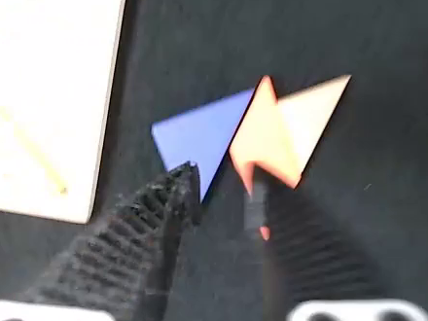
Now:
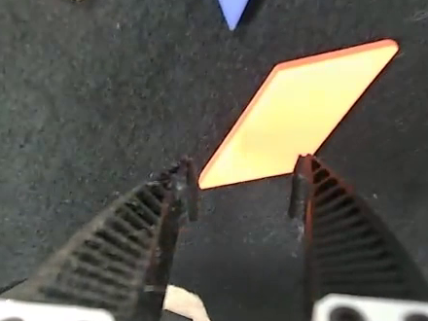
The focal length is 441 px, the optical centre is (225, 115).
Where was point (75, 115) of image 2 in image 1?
hidden
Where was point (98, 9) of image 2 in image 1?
[98, 220]
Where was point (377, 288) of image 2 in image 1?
on the gripper
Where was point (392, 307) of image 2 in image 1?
on the gripper
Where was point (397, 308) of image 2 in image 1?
on the gripper
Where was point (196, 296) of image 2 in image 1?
out of view
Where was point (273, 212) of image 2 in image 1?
out of view
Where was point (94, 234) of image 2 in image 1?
on the gripper
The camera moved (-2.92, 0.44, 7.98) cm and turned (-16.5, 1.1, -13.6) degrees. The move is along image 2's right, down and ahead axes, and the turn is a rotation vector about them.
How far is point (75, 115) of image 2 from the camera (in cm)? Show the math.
Same point in image 1: hidden, so can't triangulate
Depth by eye ≈ 14.4 cm
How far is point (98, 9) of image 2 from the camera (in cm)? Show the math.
Same point in image 1: (98, 220)
Lens distortion: small
With the camera's turn undone = (98, 220) rotated by (16.5, -1.1, 13.6) degrees = (85, 59)
Shift in y = 59 - 9 = 50 px
Pixels from centre = 59 - 115 = -56 px
Depth = (focal length · move down - pixels from centre · move ahead) / shift = (441 · 0.44 - (-56) · 7.98) / 50 = (194.04 - (-446.88)) / 50 = 640.92 / 50 = 12.8 cm
